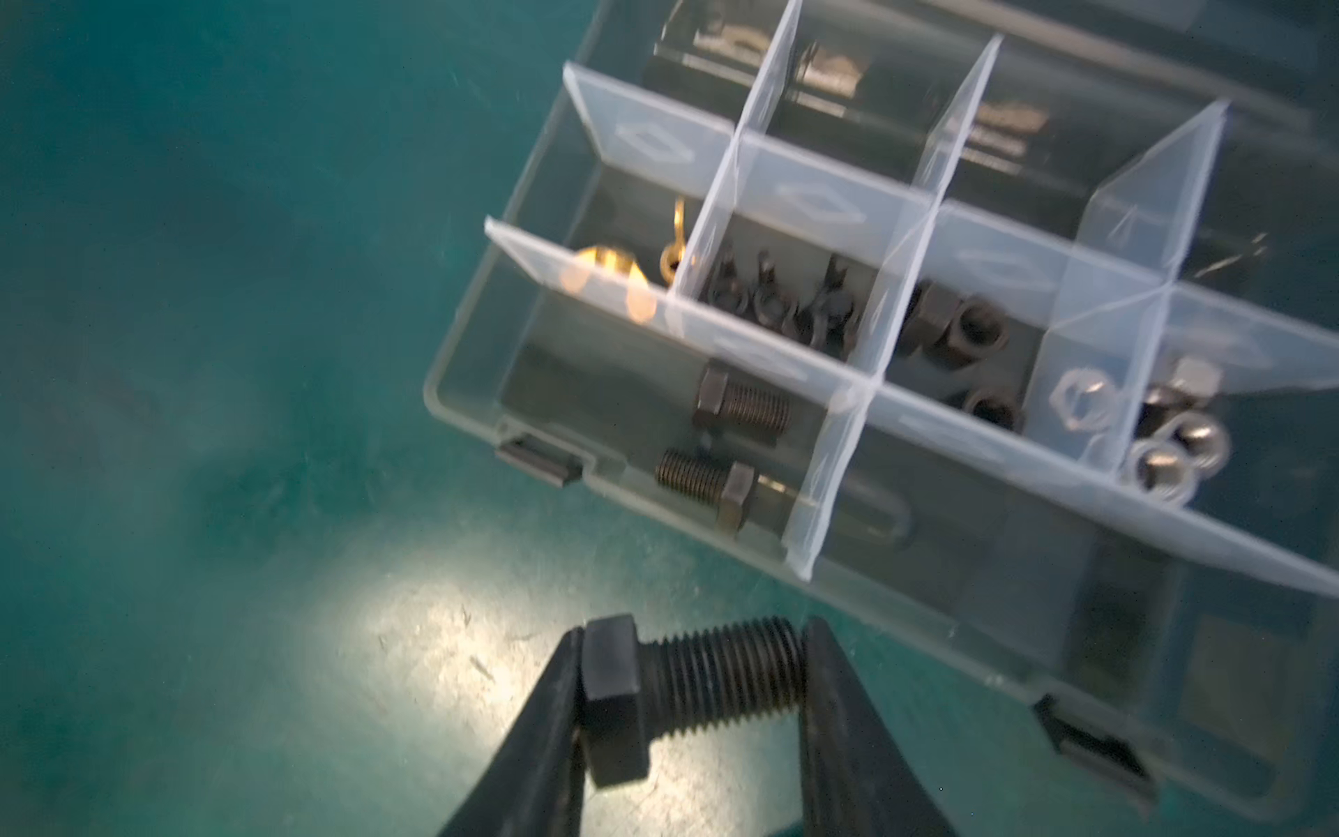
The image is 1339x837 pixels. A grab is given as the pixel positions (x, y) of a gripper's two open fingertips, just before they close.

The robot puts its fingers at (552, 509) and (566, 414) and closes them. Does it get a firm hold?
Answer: Yes

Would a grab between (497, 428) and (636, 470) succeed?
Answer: Yes

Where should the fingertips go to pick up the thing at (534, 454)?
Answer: [[545, 502], [578, 420]]

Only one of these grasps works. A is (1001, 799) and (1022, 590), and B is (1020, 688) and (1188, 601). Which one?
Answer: A

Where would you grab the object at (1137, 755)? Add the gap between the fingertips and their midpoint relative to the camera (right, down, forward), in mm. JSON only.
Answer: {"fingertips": [[1008, 752], [1052, 643]], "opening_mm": 39, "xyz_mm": [130, 97, 168]}

